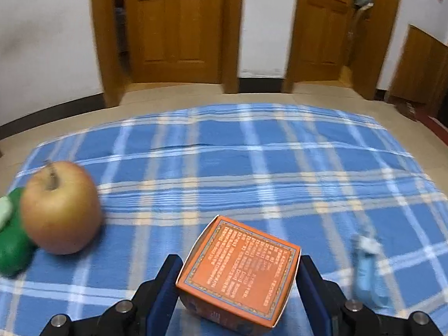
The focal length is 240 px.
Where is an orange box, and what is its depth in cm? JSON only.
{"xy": [238, 271], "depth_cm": 10.3}
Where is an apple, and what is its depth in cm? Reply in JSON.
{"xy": [59, 203], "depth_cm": 12.3}
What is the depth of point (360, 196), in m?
0.215
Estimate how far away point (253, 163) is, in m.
0.235
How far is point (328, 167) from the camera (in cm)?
23.9
